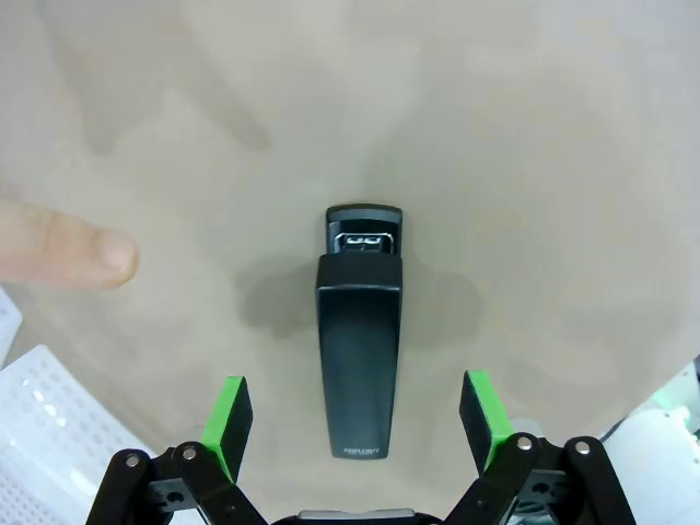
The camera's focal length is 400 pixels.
Give me the depth of the stapler. around 5.4 inches
Would you mind estimating how wide the stapler is? around 1.1 inches
